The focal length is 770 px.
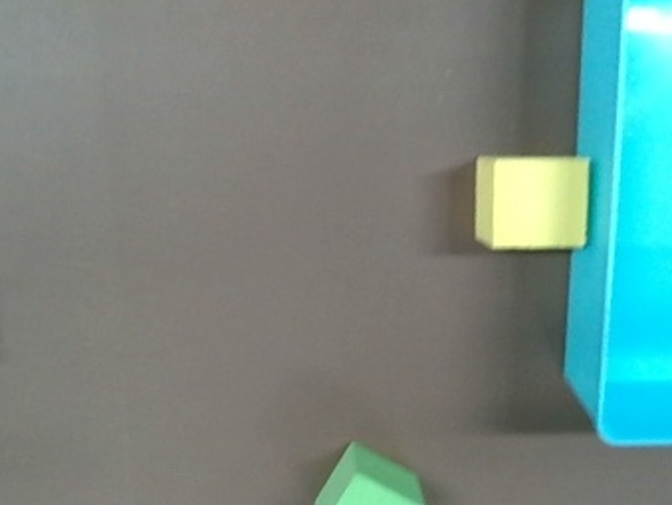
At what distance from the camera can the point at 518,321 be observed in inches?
23.28

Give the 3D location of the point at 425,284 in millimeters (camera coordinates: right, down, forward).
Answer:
(68, 25, 585)

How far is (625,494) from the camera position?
2.016ft

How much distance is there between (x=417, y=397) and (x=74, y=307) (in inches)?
10.75

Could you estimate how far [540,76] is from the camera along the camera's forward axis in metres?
0.565

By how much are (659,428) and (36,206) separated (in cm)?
47.1

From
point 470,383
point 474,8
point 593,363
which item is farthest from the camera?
point 470,383

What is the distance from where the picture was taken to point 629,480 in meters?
0.613

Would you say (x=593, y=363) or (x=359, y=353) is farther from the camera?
(x=359, y=353)

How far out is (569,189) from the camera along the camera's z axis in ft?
1.696

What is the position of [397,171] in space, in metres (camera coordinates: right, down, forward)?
(0.046, -0.060, 0.573)

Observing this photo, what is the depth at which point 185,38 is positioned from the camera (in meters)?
0.555

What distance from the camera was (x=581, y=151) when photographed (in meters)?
0.559

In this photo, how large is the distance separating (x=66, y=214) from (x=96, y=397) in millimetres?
143

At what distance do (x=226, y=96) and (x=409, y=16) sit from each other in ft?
0.467

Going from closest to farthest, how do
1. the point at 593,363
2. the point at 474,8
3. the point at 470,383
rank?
the point at 593,363 → the point at 474,8 → the point at 470,383

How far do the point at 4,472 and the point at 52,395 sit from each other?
77mm

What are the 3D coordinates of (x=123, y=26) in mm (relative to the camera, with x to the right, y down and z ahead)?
(-151, -160, 553)

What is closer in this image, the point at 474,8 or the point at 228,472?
the point at 474,8

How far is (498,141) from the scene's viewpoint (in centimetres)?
57.2

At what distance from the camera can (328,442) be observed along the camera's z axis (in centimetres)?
60.2

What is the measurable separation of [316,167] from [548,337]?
0.728 ft
